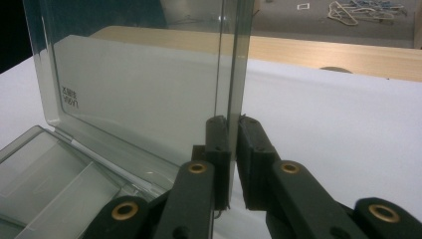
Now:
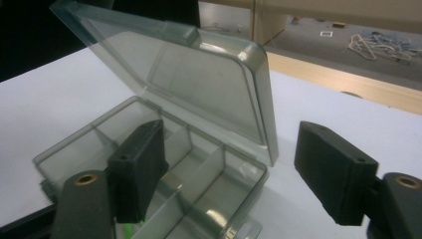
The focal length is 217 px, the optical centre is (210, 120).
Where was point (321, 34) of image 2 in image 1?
[298, 7]
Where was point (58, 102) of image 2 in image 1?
out of view
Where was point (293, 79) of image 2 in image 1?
[258, 62]
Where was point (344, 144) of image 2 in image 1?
on the gripper
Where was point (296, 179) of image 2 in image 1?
hidden
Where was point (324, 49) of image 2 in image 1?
[304, 22]
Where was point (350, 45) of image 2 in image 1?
[329, 14]
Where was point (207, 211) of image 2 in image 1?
out of view
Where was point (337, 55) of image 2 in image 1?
[318, 26]
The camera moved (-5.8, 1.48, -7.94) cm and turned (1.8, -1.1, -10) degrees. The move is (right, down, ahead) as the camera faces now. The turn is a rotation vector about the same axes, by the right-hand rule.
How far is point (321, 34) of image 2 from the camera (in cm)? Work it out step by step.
Match in image 1: (298, 7)
Lens distortion: small
Corrected for the turn = (298, 7) rotated by (-1.8, 1.1, 10) degrees = (319, 32)
Parallax in x = 319 - 321 = -2 px, too small to triangulate
Depth by eye ≈ 197.4 cm
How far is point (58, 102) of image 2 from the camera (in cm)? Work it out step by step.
Match in image 1: out of view, so can't triangulate
Depth by eye ≈ 35.9 cm
